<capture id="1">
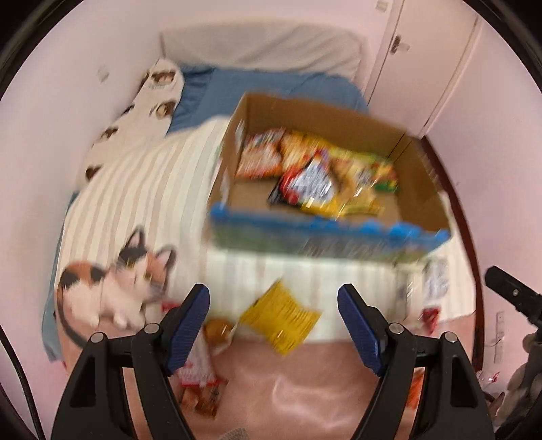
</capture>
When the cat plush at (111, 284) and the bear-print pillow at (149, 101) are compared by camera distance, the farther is the bear-print pillow.
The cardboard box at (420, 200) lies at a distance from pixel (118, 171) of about 22 inches.
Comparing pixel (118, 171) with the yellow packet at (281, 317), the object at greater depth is pixel (118, 171).
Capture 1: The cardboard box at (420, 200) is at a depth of 11 inches.
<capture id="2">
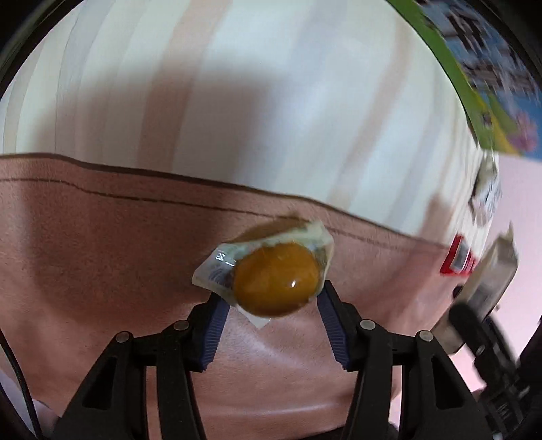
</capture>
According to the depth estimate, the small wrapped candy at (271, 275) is 4 inches from the camera.
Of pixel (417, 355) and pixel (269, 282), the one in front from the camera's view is pixel (417, 355).
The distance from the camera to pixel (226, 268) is 4 inches.
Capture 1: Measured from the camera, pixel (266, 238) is 10 inches away.
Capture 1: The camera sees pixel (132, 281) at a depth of 10 inches.
